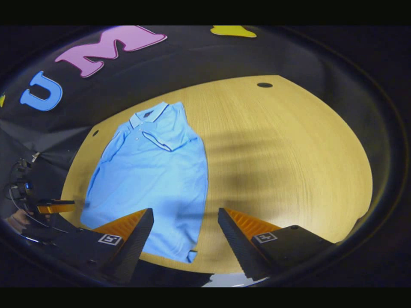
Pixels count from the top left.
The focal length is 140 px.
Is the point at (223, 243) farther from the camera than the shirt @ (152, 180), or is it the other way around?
The shirt @ (152, 180).
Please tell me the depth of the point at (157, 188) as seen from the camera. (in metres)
0.272 metres.
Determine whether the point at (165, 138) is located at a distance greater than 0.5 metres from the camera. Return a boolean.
False
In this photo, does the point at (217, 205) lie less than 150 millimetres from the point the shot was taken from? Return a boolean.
False
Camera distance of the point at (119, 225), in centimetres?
8.4 centimetres.
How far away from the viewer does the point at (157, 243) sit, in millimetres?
192 millimetres.
